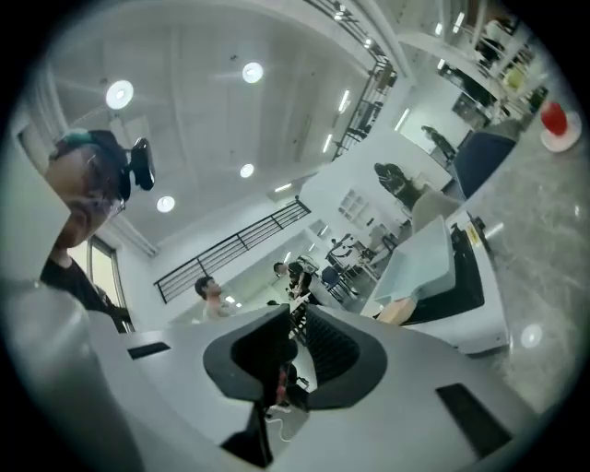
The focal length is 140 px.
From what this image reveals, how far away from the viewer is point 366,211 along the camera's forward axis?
391.1 centimetres

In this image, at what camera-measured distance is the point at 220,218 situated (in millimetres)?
4725

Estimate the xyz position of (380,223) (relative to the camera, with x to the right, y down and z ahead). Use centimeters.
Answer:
(241.7, -44.3, 375.8)

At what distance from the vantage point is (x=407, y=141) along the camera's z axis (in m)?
2.315

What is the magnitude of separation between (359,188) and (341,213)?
1117mm

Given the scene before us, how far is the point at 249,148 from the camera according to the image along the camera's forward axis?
15.436ft

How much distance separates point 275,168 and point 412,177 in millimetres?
5815

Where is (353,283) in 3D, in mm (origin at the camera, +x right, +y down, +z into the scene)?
(1564, 1264, 3693)

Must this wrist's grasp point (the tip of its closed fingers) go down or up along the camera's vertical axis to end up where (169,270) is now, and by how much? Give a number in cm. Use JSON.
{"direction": "down", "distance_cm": 89.9}

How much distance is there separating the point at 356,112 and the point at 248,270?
6583 mm

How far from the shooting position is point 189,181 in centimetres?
372.8

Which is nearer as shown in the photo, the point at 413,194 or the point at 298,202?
the point at 413,194

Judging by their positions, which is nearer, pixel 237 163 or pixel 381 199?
pixel 381 199

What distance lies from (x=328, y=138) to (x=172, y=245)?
921.4 centimetres

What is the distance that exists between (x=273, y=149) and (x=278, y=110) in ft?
5.563

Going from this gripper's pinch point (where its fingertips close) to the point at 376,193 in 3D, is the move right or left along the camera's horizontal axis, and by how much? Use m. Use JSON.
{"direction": "right", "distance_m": 2.142}

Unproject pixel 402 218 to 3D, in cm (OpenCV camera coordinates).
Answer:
(278.3, -52.5, 321.3)

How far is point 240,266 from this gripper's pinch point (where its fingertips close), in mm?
4306

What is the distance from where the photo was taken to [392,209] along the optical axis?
331.1cm

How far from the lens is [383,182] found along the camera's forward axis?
9.980 ft

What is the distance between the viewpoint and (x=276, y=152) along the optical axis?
5.778 meters

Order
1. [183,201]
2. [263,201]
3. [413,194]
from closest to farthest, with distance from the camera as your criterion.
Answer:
[413,194]
[183,201]
[263,201]

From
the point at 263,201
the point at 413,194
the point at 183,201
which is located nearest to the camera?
the point at 413,194

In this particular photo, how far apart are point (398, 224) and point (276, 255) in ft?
13.537

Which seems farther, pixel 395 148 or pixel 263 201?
pixel 263 201

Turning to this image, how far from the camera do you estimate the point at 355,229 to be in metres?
4.490

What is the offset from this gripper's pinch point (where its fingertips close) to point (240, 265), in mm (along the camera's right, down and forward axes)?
(-1733, 745, 3898)
